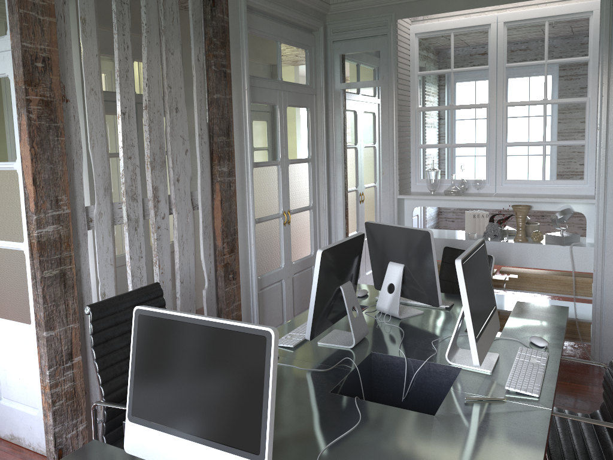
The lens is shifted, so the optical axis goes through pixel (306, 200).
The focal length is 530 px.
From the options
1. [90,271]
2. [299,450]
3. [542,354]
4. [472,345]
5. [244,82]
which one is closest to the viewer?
[299,450]

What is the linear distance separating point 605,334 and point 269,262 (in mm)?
2525

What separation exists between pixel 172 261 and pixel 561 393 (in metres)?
3.58

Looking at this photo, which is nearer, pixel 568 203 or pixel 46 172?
pixel 46 172

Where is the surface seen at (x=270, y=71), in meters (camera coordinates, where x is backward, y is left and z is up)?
(-4.02, 0.27, 0.98)

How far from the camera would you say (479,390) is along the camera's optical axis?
1.98 meters

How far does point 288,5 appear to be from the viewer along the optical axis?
409cm

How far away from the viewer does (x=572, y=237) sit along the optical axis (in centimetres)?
396

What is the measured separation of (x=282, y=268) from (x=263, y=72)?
152 centimetres

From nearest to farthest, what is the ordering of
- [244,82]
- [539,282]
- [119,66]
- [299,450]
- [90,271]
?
[299,450], [119,66], [244,82], [539,282], [90,271]

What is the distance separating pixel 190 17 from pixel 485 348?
2460 mm

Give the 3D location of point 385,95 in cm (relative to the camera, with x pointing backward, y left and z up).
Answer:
(-447, -67, 88)

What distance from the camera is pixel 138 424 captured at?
4.92ft

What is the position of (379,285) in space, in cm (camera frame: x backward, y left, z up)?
(-306, -42, -49)

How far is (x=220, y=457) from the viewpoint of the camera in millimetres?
1359

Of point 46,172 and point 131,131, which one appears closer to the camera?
point 46,172

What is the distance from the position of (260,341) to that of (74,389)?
160 cm

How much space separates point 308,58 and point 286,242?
1.57 m

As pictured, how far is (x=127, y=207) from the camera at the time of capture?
2793 mm

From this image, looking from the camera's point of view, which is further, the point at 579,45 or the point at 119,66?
the point at 579,45

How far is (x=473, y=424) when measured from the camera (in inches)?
68.7

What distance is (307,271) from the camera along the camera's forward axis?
461 centimetres

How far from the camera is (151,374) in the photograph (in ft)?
4.89
